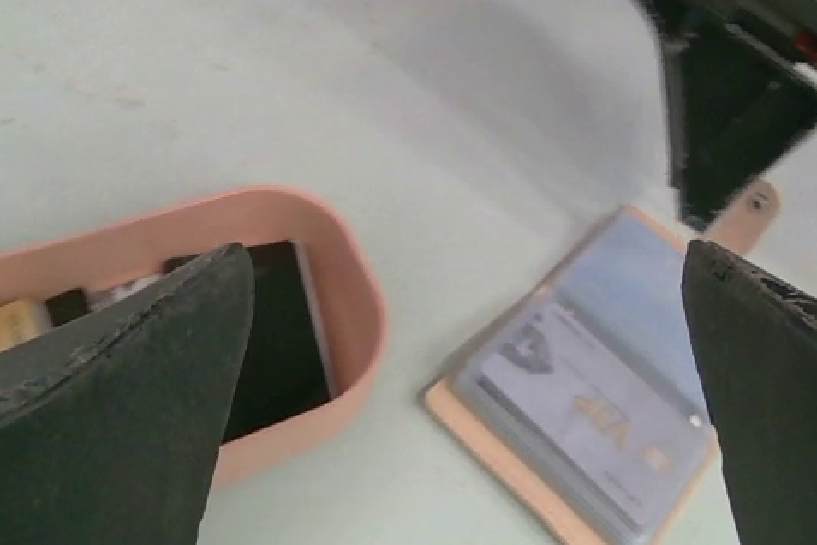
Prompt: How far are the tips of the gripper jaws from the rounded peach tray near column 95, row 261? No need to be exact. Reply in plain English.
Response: The separation between the fingertips and the rounded peach tray measures 8 inches.

